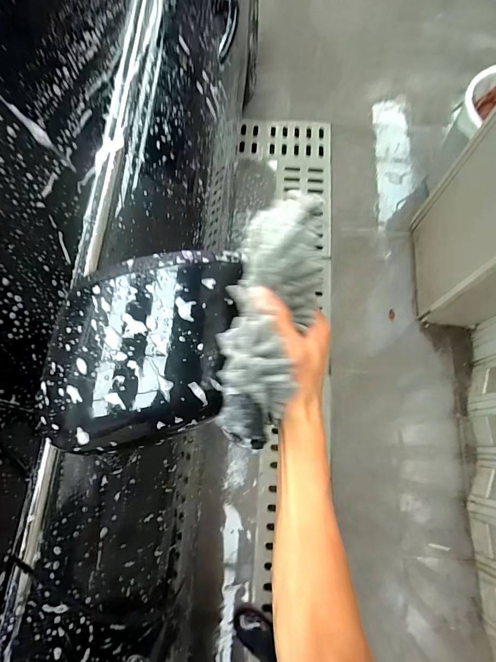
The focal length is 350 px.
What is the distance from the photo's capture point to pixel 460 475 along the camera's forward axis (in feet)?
4.341

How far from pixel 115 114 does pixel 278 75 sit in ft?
5.487

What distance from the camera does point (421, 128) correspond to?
1619 millimetres

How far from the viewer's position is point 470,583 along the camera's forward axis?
1.174 m

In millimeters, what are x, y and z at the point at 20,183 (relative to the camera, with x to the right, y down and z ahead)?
(-233, -151, 358)

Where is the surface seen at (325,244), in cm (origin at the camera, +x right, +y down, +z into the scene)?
(33.6, -37.5, 151.6)

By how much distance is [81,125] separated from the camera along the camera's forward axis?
0.436 metres

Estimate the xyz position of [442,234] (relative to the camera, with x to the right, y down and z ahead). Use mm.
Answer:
(707, -349, 1275)

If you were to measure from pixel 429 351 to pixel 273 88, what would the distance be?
1.480 m

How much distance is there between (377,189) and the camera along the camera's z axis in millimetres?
1608

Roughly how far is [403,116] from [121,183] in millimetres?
1656

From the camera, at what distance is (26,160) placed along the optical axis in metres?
0.365

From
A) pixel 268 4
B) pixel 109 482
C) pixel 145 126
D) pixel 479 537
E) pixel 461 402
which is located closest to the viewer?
pixel 109 482

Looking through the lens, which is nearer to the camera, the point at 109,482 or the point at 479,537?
the point at 109,482

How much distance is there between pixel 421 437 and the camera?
1465 mm

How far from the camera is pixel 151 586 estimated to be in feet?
1.538

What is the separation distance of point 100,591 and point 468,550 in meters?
1.392

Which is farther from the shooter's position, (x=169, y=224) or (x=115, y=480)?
(x=169, y=224)

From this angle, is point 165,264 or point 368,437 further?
point 368,437

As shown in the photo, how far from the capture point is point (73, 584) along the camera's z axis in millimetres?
374

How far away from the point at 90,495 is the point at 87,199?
358 millimetres

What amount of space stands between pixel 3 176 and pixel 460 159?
1323 millimetres

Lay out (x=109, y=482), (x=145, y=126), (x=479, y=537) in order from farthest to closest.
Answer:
(x=479, y=537)
(x=145, y=126)
(x=109, y=482)
